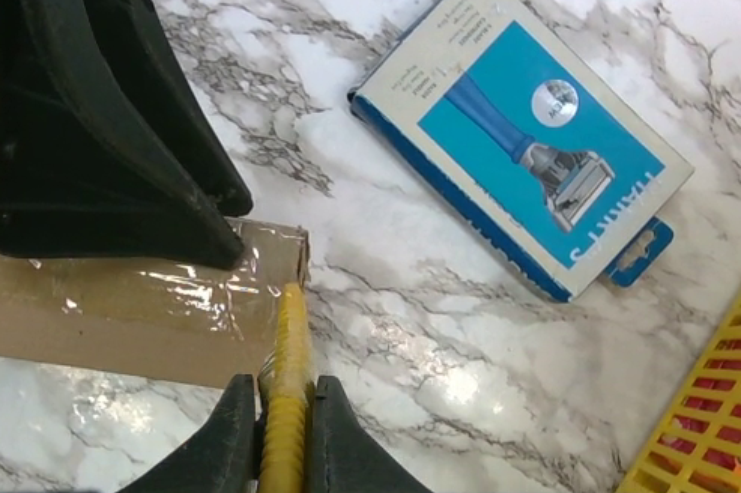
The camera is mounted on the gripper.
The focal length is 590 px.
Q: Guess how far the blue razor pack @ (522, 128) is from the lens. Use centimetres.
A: 37 cm
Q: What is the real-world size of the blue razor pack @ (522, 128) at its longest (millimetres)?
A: 213 mm
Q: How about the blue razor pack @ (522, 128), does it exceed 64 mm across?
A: yes
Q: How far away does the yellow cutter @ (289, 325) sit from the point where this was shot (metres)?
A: 0.16 m
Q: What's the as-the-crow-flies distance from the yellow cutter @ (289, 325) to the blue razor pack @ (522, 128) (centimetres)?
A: 27 cm
